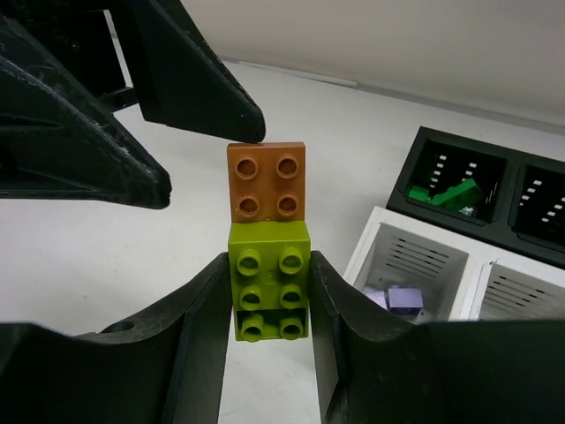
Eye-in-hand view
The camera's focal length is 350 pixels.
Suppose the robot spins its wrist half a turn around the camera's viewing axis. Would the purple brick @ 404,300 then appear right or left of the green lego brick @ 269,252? left
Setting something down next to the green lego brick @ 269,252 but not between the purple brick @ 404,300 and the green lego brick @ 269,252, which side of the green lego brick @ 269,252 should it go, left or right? left
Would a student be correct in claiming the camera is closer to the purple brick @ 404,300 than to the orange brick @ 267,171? no
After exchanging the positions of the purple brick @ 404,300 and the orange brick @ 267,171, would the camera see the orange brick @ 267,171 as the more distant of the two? yes
